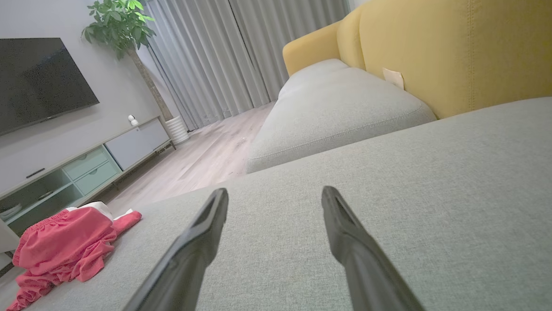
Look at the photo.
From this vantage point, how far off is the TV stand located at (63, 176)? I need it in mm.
~1839 millimeters

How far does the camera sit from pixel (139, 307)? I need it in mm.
~52 millimeters

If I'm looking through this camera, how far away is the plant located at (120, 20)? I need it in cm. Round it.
~288 centimeters

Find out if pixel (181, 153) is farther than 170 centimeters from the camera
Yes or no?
yes

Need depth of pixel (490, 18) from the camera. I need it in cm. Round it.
~45 centimeters

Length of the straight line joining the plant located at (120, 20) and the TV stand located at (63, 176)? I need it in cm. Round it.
~210 centimeters

